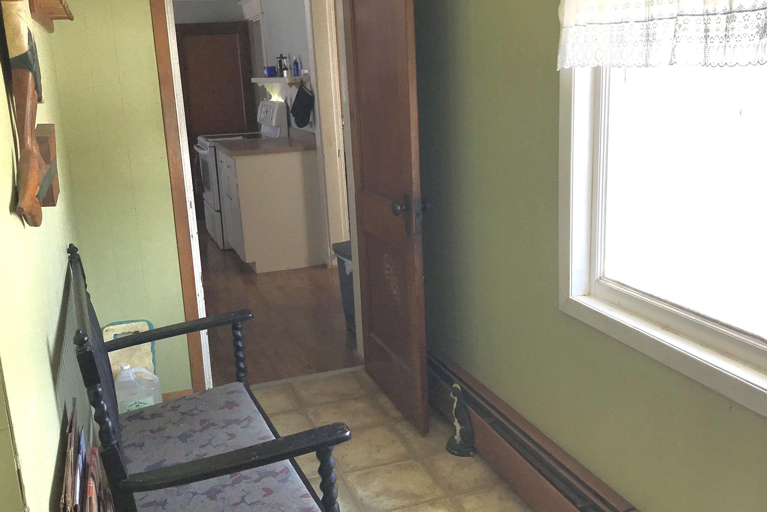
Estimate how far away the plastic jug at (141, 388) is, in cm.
324.4
